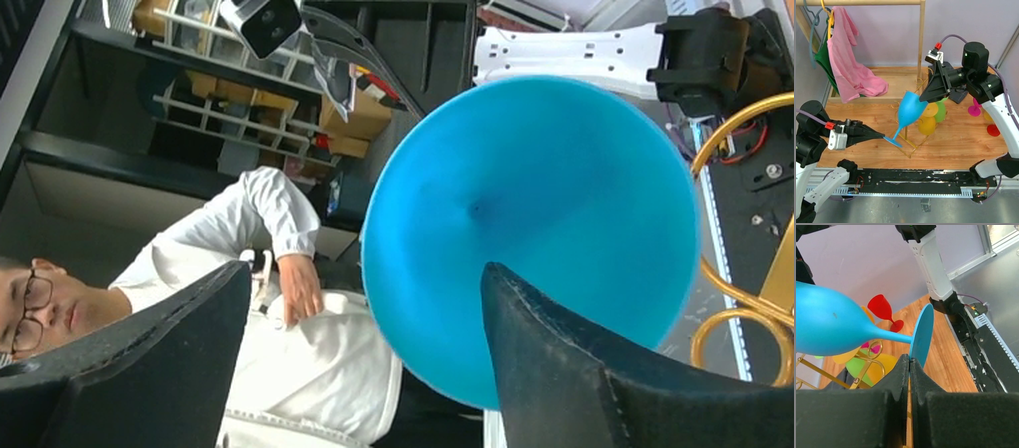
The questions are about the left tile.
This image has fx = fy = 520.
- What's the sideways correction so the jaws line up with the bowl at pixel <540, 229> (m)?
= right 0.049
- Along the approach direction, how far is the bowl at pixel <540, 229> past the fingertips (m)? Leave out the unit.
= 0.007
